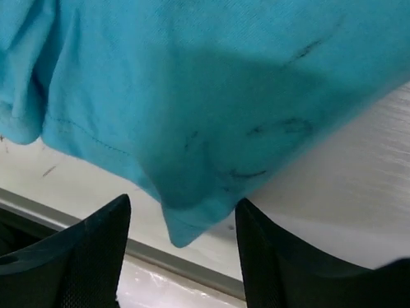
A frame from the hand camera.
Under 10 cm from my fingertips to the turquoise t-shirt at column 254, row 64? yes
